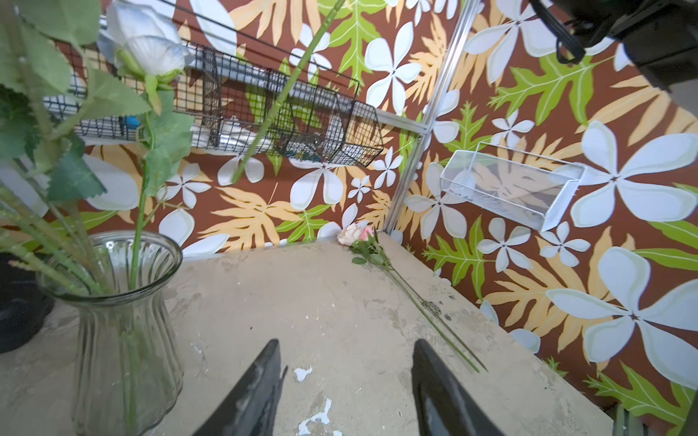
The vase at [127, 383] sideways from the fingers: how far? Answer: My estimate is 22.6 centimeters left.
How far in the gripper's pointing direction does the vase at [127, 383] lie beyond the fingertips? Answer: About 8.8 centimeters along the axis.
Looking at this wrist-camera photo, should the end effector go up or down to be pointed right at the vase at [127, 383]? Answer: In the picture, down.
